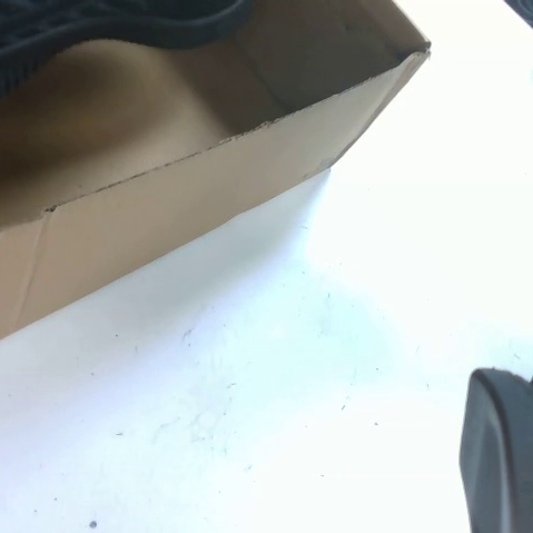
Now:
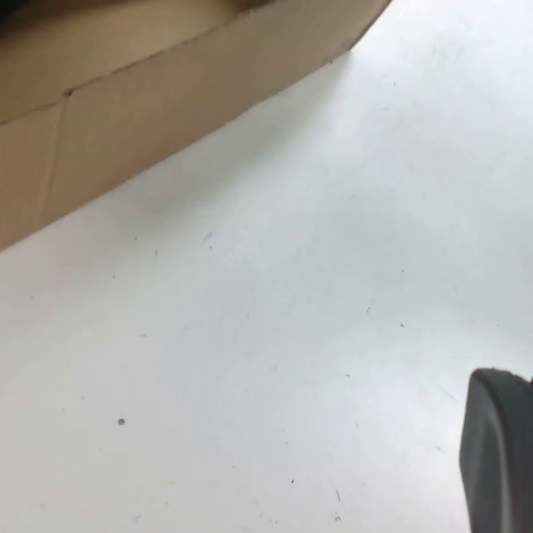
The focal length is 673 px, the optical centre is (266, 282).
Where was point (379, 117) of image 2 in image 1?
[358, 228]
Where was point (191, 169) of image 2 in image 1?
[172, 274]
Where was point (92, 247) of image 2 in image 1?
[68, 349]
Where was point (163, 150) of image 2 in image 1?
[144, 256]
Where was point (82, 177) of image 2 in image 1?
[62, 282]
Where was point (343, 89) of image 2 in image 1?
[323, 200]
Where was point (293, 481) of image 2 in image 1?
out of view
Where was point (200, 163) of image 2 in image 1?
[181, 267]
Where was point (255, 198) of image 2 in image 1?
[233, 303]
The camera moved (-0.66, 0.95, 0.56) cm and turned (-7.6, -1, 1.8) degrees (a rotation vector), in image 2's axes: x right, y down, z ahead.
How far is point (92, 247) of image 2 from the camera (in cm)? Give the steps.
Match in image 1: (68, 349)
Lens distortion: small
With the camera's turn undone = (68, 349) rotated by (7.6, 1, -1.8) degrees = (82, 265)
Shift in y = 265 - 247 = 18 px
Pixels from centre = 265 - 282 = -17 px
Depth = (focal length · move down - pixels from centre · move ahead) / shift = (673 · 0.95 - (-17) · 0.56) / 18 = (639.35 - (-9.52)) / 18 = 648.87 / 18 = 36.0 cm
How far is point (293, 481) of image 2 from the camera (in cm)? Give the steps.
Match in image 1: out of view, so can't triangulate
Depth by eye ≈ 35.4 cm
